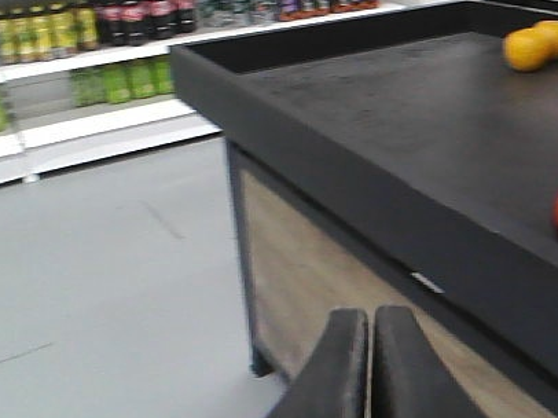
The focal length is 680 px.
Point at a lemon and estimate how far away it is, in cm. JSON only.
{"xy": [525, 47], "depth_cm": 122.8}
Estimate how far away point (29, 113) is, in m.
3.01
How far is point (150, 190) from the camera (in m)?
2.58
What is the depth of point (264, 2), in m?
3.20
